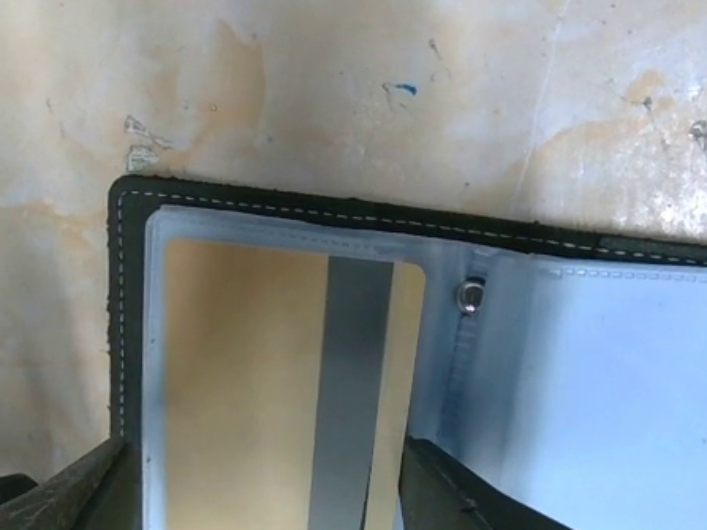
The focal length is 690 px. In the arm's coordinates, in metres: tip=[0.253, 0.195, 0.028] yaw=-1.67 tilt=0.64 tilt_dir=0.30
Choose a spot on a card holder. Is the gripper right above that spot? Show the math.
Card holder: at (567, 415)
Going straight down, the gripper lands at: (274, 444)
Error right in the picture ≈ 0.060 m
Error up in the picture ≈ 0.013 m
Picture right, in the arm's axes = (cos(yaw), sin(yaw)) = (cos(-1.67), sin(-1.67)) = (-0.099, -0.995)
Picture up, in the arm's axes = (-sin(yaw), cos(yaw)) = (0.995, -0.099)
Move = error right × picture right + error up × picture up = 0.060 × (-0.099, -0.995) + 0.013 × (0.995, -0.099) = (0.007, -0.061) m
New position = tip + move = (0.253, 0.195) + (0.007, -0.061) = (0.260, 0.134) m
Distance to move = √(0.007² + (-0.061)²) = 0.061 m
Lined up (within 0.02 m)? 0.061 ≥ 0.02, so no
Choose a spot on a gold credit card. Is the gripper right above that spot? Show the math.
Gold credit card: at (250, 415)
Going straight down, the gripper lands at: (274, 444)
Error right in the picture ≈ -0.005 m
Error up in the picture ≈ 0.007 m
Picture right, in the arm's axes = (cos(yaw), sin(yaw)) = (cos(-1.67), sin(-1.67)) = (-0.099, -0.995)
Picture up, in the arm's axes = (-sin(yaw), cos(yaw)) = (0.995, -0.099)
Move = error right × picture right + error up × picture up = -0.005 × (-0.099, -0.995) + 0.007 × (0.995, -0.099) = (0.007, 0.004) m
New position = tip + move = (0.253, 0.195) + (0.007, 0.004) = (0.260, 0.199) m
Distance to move = √(0.007² + 0.004²) = 0.008 m
Lined up (within 0.02 m)? 0.008 < 0.02, so yes
